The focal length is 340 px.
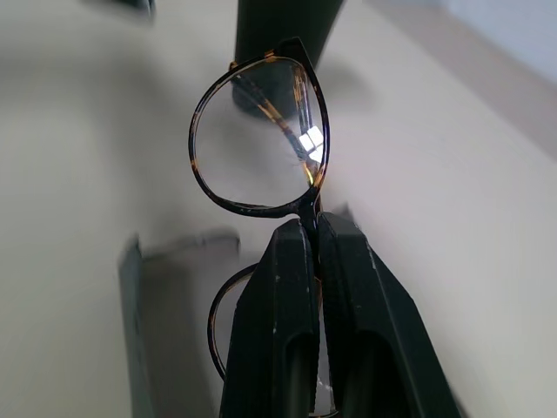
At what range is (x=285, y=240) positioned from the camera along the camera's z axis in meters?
0.08

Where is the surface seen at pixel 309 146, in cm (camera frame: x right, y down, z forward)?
(1.2, -2.1, 11.6)

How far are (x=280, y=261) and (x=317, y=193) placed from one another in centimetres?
3.9

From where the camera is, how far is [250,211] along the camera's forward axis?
10.7cm

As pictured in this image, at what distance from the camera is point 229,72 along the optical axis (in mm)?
118

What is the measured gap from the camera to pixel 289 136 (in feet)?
0.38

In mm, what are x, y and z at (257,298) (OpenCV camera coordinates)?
(-3, 17, 67)

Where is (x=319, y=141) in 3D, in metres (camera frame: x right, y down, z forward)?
(0.015, -0.023, 0.116)

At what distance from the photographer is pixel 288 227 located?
8.7 centimetres

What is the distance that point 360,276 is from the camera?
2.65 inches

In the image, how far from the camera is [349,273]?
2.66 inches

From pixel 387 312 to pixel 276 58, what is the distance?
0.09 meters

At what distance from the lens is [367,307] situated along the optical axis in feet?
0.20

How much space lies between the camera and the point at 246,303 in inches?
2.63
